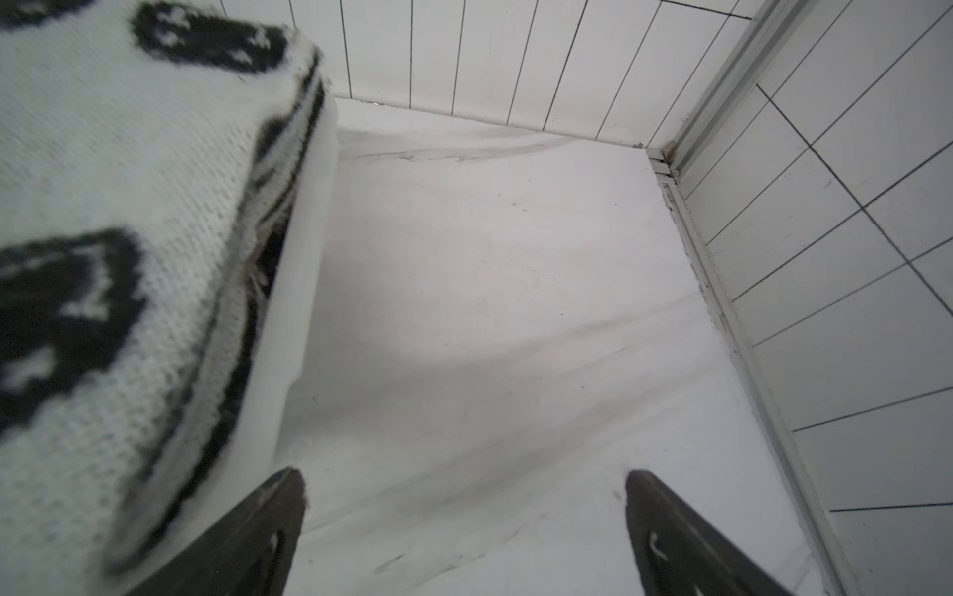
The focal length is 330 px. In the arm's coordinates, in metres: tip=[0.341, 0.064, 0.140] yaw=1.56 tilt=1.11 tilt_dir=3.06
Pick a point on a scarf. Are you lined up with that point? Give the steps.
Scarf: pixel (103, 181)
Going straight down, the gripper lands at: (438, 527)
Error right in the picture ~ -0.126 m
Error up in the picture ~ 0.076 m
Picture right, in the arm's axes = (cos(yaw), sin(yaw)) = (cos(1.56), sin(1.56)) = (0.011, 1.000)
Picture up, in the arm's axes = (-sin(yaw), cos(yaw)) = (-1.000, 0.011)
Move = error right * picture right + error up * picture up = -0.126 * (0.011, 1.000) + 0.076 * (-1.000, 0.011) = (-0.077, -0.125) m
Target = tip + move = (0.341, 0.064) + (-0.077, -0.125) = (0.264, -0.061) m
Length of the move = sqrt((-0.077)**2 + (-0.125)**2) = 0.147 m
Lined up (within 0.02 m)? 0.147 >= 0.02, so no
